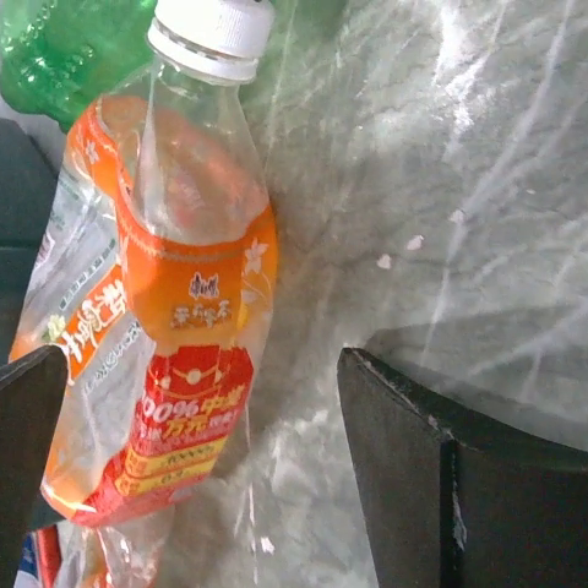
Prompt: If the photo were a map with north at the top, would the bottle at <150, 294> be north of the white cap at <211, 33>?
Response: no

Prompt: Sliding the camera sideways to get the bottle at <150, 294> out of the shot quickest, which way should it move, right or left?
Response: right

